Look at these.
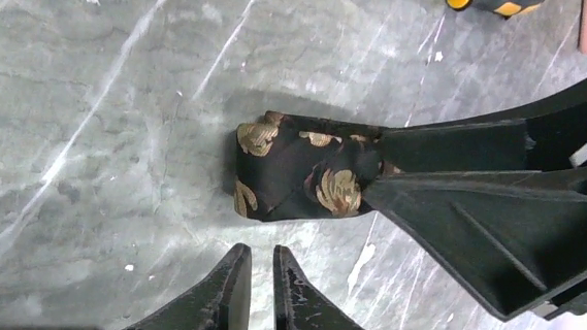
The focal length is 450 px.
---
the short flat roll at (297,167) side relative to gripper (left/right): right
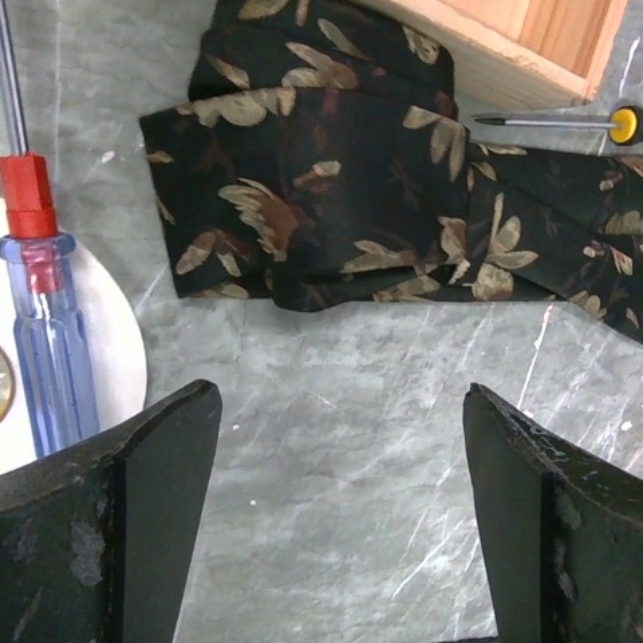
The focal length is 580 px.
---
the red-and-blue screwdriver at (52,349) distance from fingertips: 3.4 inches
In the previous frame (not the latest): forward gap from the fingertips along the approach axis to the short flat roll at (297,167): 1.4 inches
